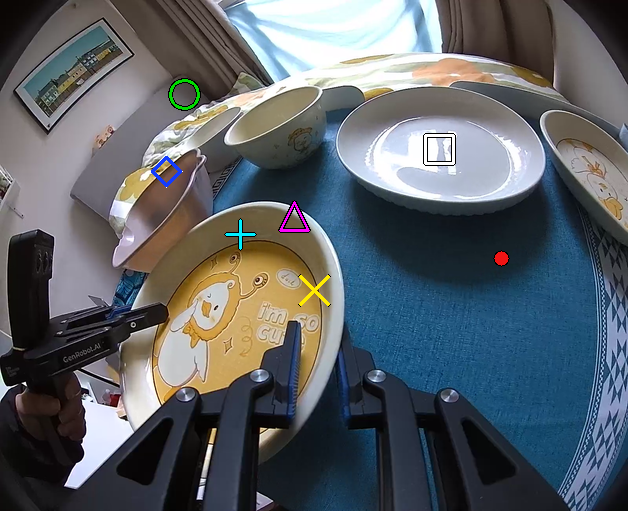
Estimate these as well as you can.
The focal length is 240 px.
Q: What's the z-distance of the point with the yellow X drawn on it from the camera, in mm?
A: 145 mm
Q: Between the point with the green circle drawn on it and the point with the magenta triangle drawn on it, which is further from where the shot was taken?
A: the point with the green circle drawn on it
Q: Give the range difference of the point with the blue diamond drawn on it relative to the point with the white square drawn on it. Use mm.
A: 94 mm
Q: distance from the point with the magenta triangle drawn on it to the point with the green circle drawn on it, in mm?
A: 1691 mm
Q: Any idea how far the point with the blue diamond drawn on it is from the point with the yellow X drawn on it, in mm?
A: 271 mm
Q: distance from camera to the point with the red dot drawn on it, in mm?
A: 117 mm
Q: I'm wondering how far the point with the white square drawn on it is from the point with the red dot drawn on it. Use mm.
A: 108 mm
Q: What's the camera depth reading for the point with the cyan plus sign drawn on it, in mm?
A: 188 mm
